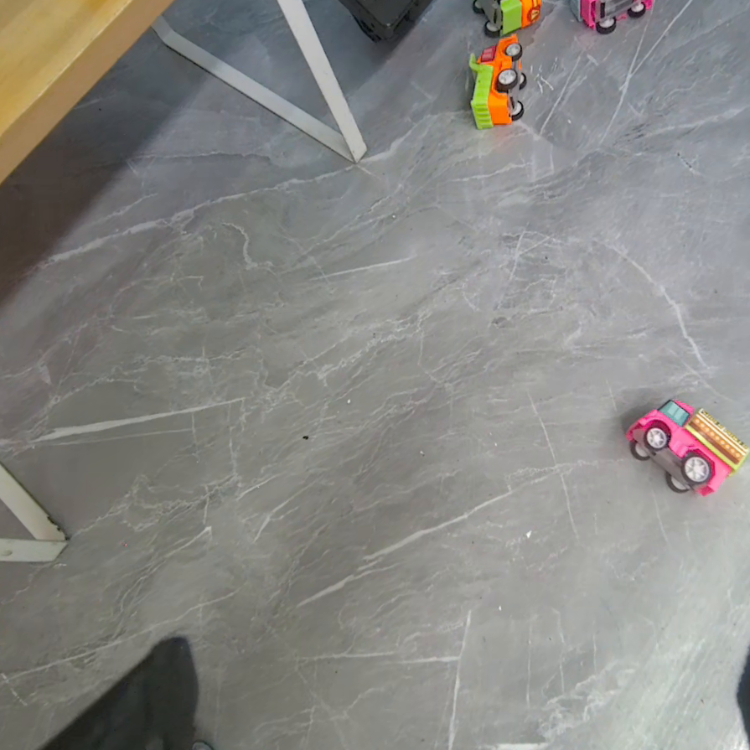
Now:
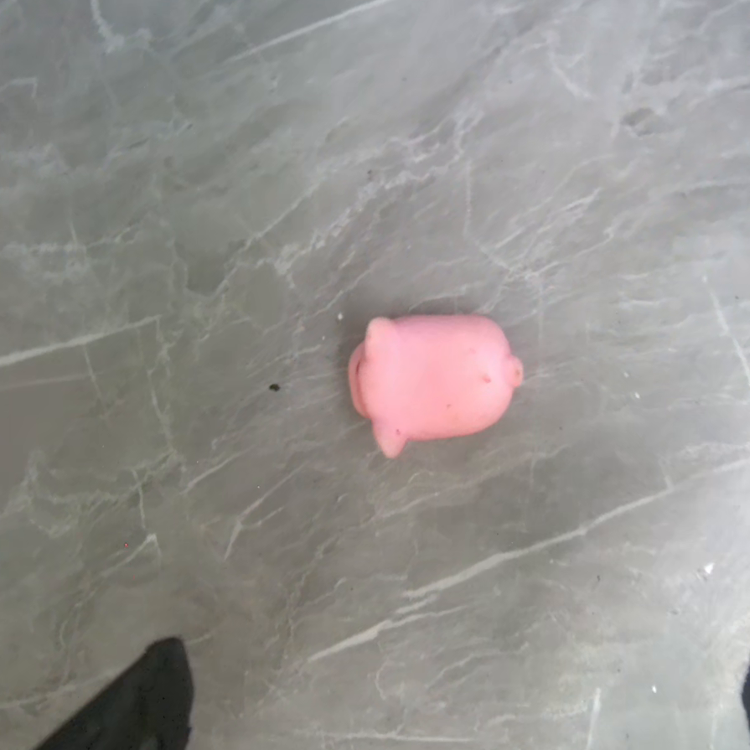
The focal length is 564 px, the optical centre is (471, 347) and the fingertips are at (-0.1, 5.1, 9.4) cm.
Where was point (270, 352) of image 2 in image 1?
[307, 418]
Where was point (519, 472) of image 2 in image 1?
[435, 484]
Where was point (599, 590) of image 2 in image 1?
[473, 549]
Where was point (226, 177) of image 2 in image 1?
[299, 331]
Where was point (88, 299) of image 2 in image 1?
[203, 387]
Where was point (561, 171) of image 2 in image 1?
[465, 340]
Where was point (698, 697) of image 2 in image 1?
[523, 611]
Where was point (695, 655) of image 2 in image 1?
[521, 585]
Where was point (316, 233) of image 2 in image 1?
[342, 360]
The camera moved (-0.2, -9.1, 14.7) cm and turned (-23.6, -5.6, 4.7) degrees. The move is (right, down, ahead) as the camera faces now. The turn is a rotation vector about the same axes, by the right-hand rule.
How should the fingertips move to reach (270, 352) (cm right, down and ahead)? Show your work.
Same point in image 1: (307, 418)
Lens distortion: small
With the camera's turn undone = (307, 418) rotated by (23.6, 5.6, -4.7) degrees = (359, 193)
Shift in y = 193 − 352 = -159 px
Pixels from centre = 193 − 347 = -154 px
Depth = (focal length × move down − pixels from centre × move ahead) ÷ shift = (564 × (-9.1) − (-154) × 14.7) ÷ (-159) = (-5132.4 − (-2263.8)) ÷ (-159) = -2868.6 ÷ (-159) = 18.0 cm
Right of the camera = (x − centre x) × depth ÷ focal length = (270 − 471) × 18.0 ÷ 564 = -6.4 cm
Down from the camera = (y − centre y) × depth ÷ focal length = (352 − 347) × 18.0 ÷ 564 = 0.2 cm
Offset = (right, down, depth) − fingertips = (-6.4, 0.2, 18.0) − (-0.1, 5.1, 9.4) = (-6.3, -4.9, 8.6) cm
Is that point where the fingertips would close? no
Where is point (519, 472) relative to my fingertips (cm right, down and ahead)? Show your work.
Same point in image 1: (435, 484)
Lens distortion: small
With the camera's turn undone = (435, 484) rotated by (23.6, 5.6, -4.7) degrees = (493, 248)
Shift in y = 248 − 472 = -224 px
Pixels from centre = 248 − 347 = -99 px
Depth = (focal length × move down − pixels from centre × move ahead) ÷ shift = (564 × (-9.1) − (-99) × 14.7) ÷ (-224) = (-5132.4 − (-1455.3)) ÷ (-224) = -3677.1 ÷ (-224) = 16.4 cm
Right of the camera ≈ 1.4 cm
Down from the camera ≈ 3.4 cm
Offset = (right, down, depth) − fingertips = (1.4, 3.4, 16.4) − (-0.1, 5.1, 9.4) = (1.5, -1.7, 7.0) cm
Is that point where the fingertips would close? no
